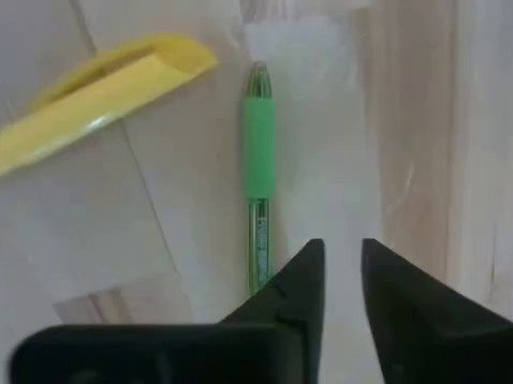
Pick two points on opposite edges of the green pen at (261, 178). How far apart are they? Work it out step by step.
True size ≈ 1.1 cm
Endpoints: (244, 178), (274, 178)
Size in the image = 274 - 244 = 30 px
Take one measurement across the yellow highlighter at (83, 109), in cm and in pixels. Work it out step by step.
True size ≈ 1.7 cm
Endpoints: (66, 77), (94, 130)
Size in the image = sqrt((94 - 66)^2 + (130 - 77)^2) = 60 px
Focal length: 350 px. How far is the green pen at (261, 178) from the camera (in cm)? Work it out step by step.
Depth = focal length * true size / size in the image = 350 * 1.1 / 30 = 12.8 cm
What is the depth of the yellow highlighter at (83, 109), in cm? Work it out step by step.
Depth = focal length * true size / size in the image = 350 * 1.7 / 60 = 9.9 cm
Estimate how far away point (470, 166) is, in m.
0.161
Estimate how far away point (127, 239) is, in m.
0.125
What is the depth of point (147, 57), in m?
0.103
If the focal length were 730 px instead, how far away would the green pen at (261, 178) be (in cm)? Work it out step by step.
Depth = focal length * true size / size in the image = 730 * 1.1 / 30 = 26.8 cm
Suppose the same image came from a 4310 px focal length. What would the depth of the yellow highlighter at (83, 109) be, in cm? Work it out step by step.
Depth = focal length * true size / size in the image = 4310 * 1.7 / 60 = 122.1 cm
